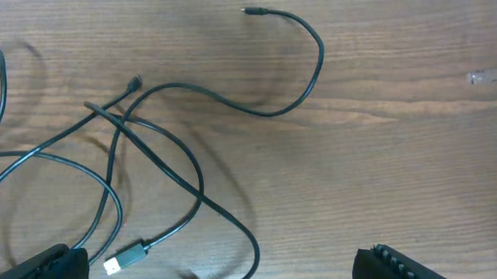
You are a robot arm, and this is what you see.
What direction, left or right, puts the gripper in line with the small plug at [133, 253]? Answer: left
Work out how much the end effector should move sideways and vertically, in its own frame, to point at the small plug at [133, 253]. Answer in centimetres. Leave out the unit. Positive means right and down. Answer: (-8.3, 14.4)
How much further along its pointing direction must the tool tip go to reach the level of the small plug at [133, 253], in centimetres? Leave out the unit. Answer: 15.3
